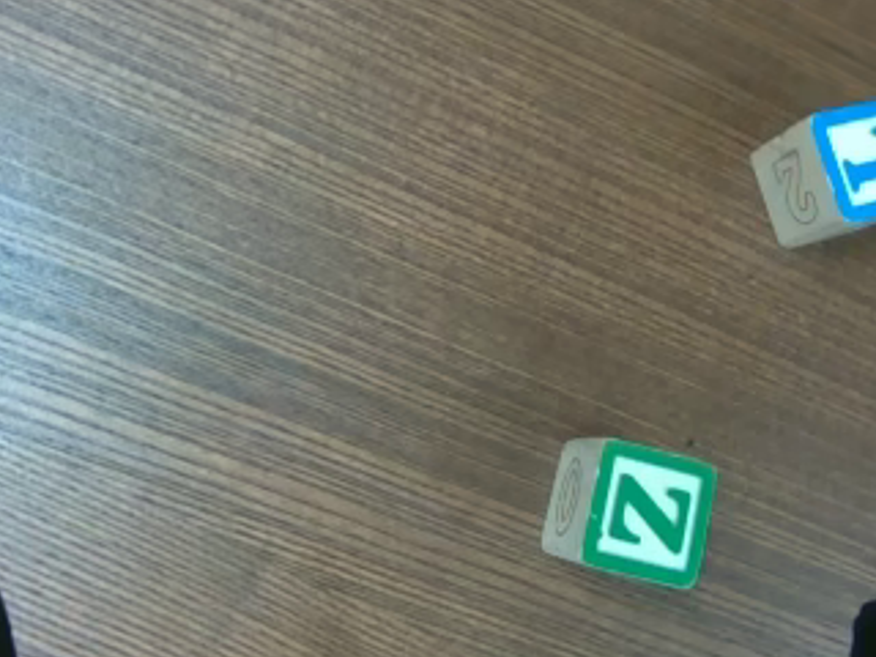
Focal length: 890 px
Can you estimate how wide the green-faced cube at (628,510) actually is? 1.5 in.
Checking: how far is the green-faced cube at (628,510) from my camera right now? 8.2 in.
